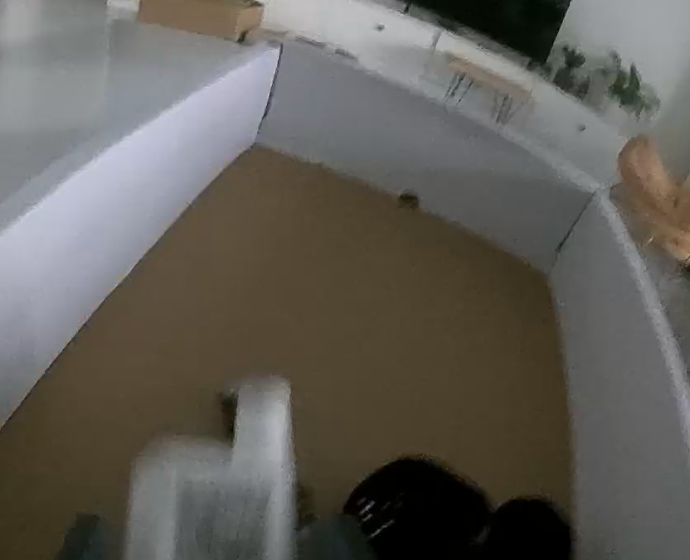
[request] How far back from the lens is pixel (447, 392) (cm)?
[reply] about 28.4 centimetres
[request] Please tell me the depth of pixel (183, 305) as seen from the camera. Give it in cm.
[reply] about 26.2 centimetres
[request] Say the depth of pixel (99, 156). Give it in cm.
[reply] about 19.3 centimetres
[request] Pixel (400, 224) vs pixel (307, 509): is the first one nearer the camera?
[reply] no
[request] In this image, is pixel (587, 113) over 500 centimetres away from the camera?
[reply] no
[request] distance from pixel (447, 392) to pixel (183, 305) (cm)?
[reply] about 15.4 centimetres
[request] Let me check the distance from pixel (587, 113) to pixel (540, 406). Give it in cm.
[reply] about 276.7 centimetres
